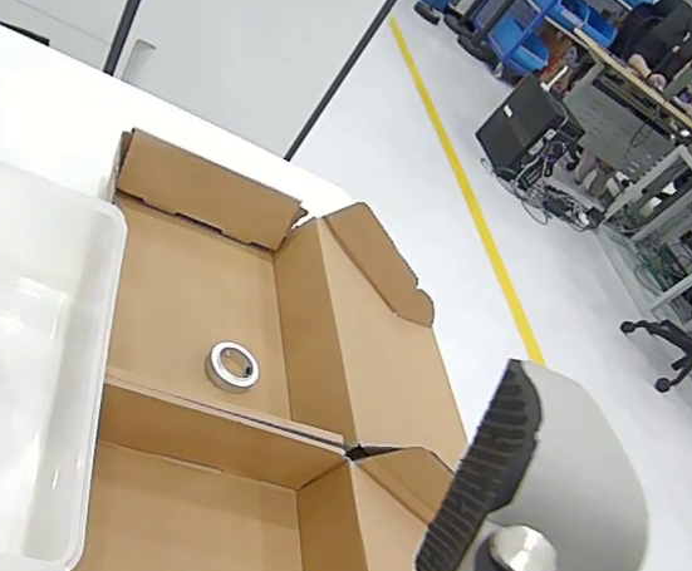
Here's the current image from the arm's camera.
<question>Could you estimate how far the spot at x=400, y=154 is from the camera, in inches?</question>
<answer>135.1 in</answer>
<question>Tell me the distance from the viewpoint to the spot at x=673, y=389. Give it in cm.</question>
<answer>335.1 cm</answer>
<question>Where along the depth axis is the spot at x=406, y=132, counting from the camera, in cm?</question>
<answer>371.0 cm</answer>
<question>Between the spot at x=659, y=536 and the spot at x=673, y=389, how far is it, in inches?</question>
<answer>46.4 in</answer>
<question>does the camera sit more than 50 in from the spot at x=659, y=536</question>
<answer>yes</answer>
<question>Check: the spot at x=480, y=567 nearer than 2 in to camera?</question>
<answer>no</answer>
